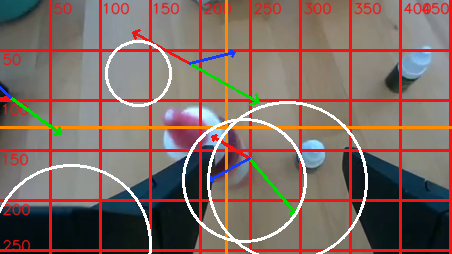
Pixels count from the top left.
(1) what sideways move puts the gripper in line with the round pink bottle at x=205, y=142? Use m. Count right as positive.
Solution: -0.031
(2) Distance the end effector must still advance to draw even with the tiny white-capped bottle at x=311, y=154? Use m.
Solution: 0.048
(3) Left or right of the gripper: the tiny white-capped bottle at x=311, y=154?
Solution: right
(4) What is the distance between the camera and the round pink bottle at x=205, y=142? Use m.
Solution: 0.112
